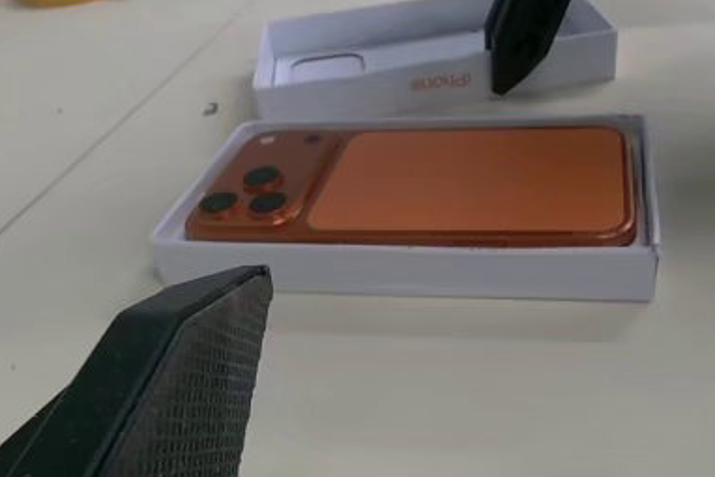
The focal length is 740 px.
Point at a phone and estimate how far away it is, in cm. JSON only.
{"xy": [584, 202], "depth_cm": 25.0}
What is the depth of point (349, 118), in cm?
37.4
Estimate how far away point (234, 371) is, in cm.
9.1
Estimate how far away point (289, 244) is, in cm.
25.6
